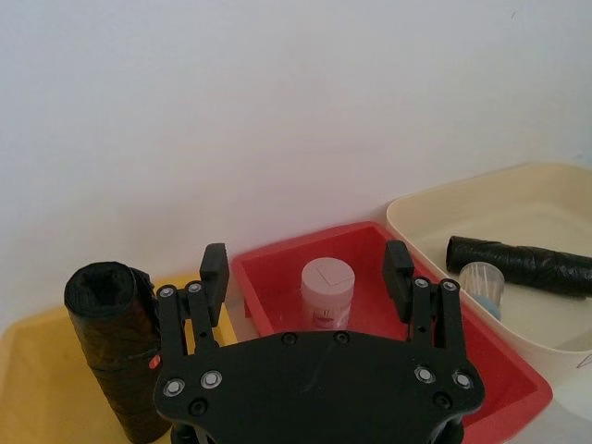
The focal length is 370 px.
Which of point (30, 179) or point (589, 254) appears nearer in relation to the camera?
point (30, 179)

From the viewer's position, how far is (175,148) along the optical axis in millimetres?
300

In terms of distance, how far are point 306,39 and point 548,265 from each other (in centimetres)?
36.7

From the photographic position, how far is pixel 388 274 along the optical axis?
0.166m

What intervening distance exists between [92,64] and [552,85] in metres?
0.522

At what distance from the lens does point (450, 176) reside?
48.1 centimetres

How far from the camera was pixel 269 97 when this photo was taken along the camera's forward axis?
0.316 meters

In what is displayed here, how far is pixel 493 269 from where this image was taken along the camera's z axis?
0.425 meters

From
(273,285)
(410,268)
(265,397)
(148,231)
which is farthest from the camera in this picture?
(273,285)

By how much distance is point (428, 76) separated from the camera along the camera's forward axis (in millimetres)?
375

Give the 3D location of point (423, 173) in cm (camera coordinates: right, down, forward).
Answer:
(16.0, -6.3, 45.5)

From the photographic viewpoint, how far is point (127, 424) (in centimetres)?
27.5

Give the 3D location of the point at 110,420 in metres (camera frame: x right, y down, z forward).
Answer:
(-0.160, 0.170, 0.312)

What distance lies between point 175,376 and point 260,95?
9.96 inches

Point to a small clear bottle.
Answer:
[481, 282]

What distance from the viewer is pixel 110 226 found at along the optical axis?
303 millimetres

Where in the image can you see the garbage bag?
[116, 351]

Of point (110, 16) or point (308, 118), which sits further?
point (308, 118)

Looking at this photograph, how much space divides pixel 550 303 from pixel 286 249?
31.8 centimetres
